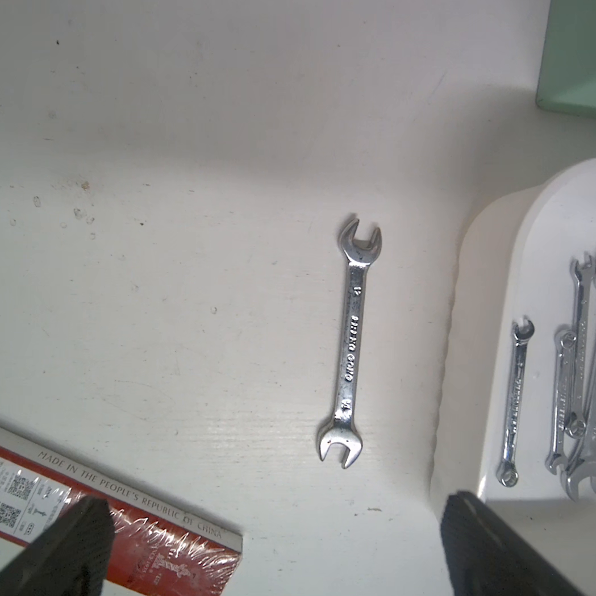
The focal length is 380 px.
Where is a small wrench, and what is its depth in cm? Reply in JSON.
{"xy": [565, 336], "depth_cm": 26.3}
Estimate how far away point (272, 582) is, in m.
0.27
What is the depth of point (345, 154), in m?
0.23
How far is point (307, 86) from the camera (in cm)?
22.4
